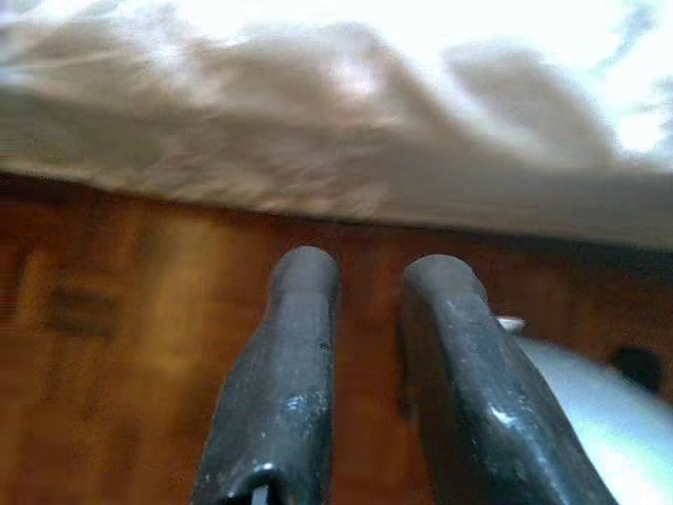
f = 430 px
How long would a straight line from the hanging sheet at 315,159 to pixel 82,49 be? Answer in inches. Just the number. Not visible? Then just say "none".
6.8
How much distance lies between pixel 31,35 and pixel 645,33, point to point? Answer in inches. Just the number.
15.7
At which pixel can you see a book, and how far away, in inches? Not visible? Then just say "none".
none
